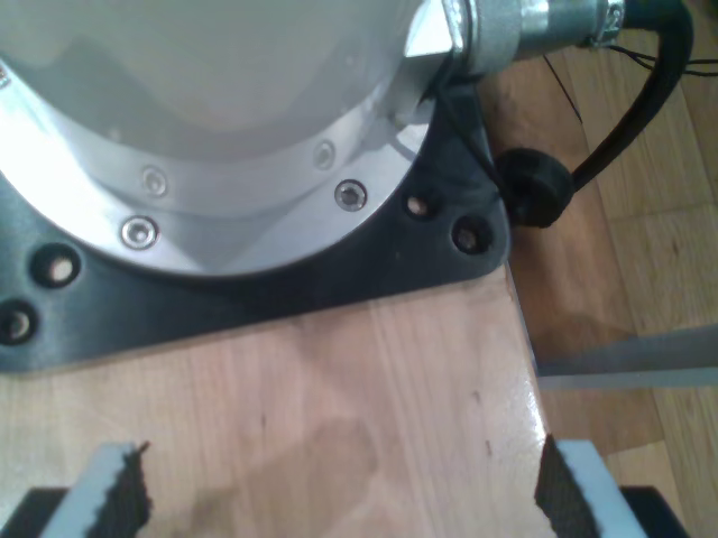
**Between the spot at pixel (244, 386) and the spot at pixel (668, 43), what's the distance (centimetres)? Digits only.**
18

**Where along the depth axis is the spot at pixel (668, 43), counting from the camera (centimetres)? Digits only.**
23

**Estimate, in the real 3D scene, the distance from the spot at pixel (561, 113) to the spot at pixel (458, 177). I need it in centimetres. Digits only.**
100

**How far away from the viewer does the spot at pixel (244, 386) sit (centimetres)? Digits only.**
18

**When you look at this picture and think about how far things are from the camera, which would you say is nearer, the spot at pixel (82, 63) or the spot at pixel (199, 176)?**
spot at pixel (82, 63)

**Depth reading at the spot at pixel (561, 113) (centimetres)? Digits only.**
112

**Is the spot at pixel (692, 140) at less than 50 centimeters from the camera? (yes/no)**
No.

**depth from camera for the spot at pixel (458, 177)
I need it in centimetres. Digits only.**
20

